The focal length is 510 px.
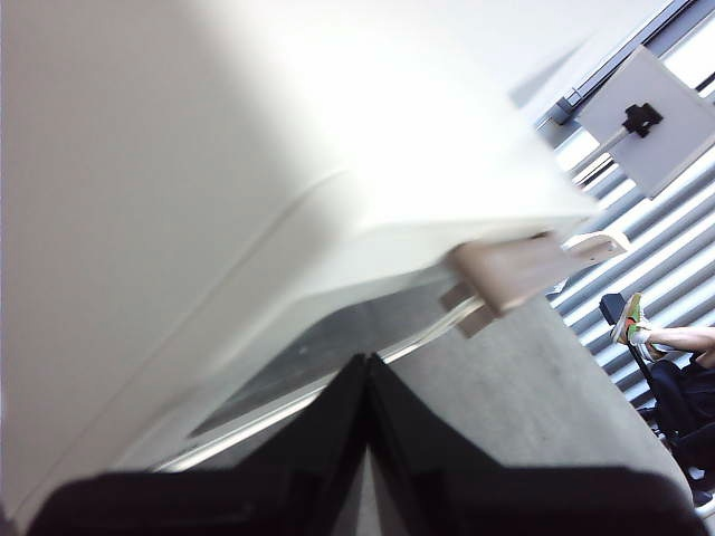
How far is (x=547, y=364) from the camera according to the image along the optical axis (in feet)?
2.328

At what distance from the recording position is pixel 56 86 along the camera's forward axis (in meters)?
0.132

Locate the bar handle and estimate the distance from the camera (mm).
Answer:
(526,275), 188 mm

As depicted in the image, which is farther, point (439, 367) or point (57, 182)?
point (439, 367)

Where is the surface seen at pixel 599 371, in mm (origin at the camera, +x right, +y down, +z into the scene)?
(389, 172, 851)

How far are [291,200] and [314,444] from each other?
0.046 m

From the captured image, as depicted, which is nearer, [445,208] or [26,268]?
[445,208]

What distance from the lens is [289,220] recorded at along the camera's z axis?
0.100m

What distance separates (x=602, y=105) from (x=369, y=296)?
128.8cm

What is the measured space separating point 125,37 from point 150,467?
0.148 m

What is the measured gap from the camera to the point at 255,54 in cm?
10.4

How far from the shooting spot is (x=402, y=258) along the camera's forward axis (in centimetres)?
13.8

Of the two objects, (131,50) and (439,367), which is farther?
(439,367)

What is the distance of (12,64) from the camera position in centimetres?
14.2

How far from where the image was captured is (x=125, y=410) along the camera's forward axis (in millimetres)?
137

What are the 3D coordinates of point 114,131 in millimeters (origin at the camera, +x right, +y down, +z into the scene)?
(-60, -33, 123)

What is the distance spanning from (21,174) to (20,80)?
26 mm

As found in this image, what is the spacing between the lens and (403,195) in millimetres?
116
